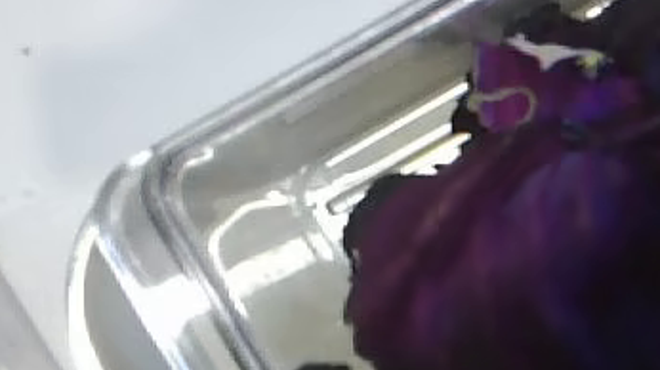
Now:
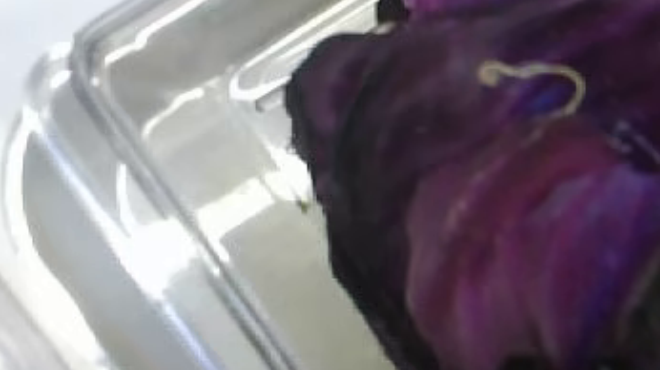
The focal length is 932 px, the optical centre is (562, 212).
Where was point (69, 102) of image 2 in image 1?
[141, 205]
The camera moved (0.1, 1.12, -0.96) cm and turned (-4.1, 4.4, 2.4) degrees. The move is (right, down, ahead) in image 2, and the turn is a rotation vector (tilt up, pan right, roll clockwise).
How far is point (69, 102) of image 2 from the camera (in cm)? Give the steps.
In image 1: (141, 205)
Lens distortion: small
With the camera's turn undone = (141, 205) rotated by (4.1, -4.4, -2.4) degrees = (49, 157)
Shift in y = 157 - 102 = 55 px
Pixels from centre = 157 - 212 = -55 px
Depth = (focal length * move down - pixels from centre * move ahead) / shift = (932 * 1.12 - (-55) * (-0.96)) / 55 = (1043.84 - 52.8) / 55 = 991.04 / 55 = 18.0 cm
